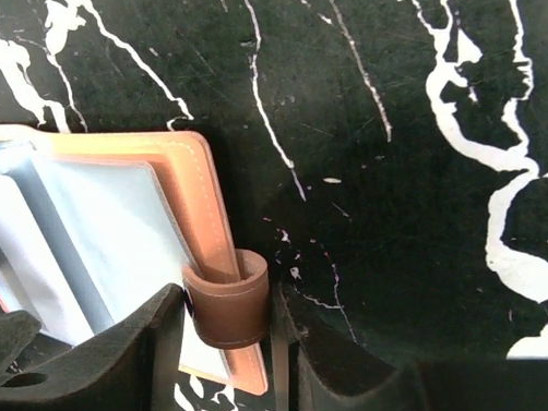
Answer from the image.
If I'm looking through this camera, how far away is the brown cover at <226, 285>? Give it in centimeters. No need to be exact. 14
